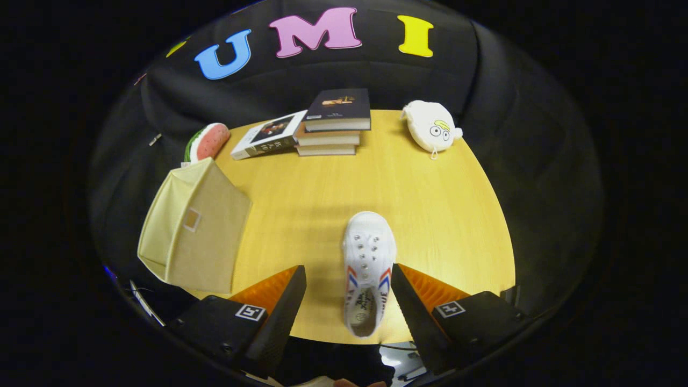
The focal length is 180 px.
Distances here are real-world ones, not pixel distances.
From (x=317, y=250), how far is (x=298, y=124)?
397 mm

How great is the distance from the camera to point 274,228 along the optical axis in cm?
35.2

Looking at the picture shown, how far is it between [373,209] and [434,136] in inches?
10.70

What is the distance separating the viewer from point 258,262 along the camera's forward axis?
310 mm

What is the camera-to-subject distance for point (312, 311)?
0.247 metres

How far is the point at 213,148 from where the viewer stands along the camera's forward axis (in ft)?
1.679

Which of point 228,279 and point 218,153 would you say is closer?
point 228,279

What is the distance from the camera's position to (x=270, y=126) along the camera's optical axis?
1.686ft

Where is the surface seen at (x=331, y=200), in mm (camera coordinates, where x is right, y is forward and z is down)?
(-38, 380, -1)

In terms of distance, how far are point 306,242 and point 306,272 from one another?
0.069 m

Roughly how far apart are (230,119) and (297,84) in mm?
419

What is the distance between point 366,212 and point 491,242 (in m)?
0.280

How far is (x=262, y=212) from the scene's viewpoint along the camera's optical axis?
38.0 cm

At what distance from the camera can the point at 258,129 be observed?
1.756ft

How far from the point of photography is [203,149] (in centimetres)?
46.5

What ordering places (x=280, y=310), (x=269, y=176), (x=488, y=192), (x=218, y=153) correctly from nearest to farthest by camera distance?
(x=280, y=310) < (x=488, y=192) < (x=269, y=176) < (x=218, y=153)

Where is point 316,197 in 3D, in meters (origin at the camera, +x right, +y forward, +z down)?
(-0.074, 0.388, -0.008)

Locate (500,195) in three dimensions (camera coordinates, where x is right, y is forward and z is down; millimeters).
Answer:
(796, 674, -31)

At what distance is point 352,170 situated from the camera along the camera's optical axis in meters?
0.425

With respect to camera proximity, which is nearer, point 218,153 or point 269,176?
point 269,176

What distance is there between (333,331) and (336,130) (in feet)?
1.606

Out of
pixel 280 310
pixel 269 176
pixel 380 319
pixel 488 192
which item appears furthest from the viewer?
pixel 269 176

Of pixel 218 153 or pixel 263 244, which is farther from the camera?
pixel 218 153
